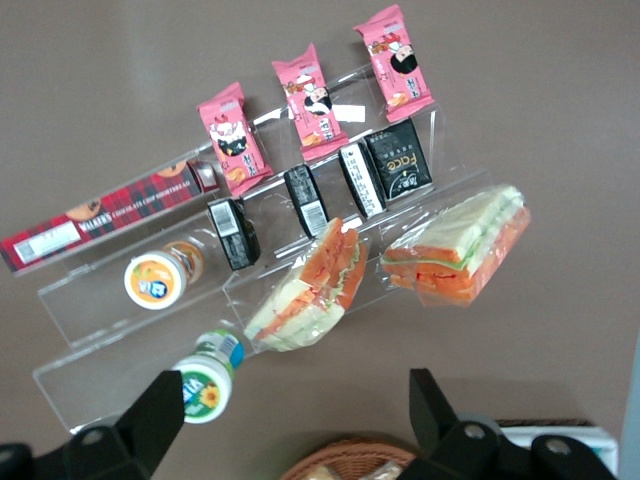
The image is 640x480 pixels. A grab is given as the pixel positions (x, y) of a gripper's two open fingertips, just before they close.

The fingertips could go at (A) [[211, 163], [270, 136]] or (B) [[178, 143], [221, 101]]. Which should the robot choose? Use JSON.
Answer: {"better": "A", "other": "finger_hits_object"}

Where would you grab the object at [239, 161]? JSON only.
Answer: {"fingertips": [[211, 151], [263, 131]]}

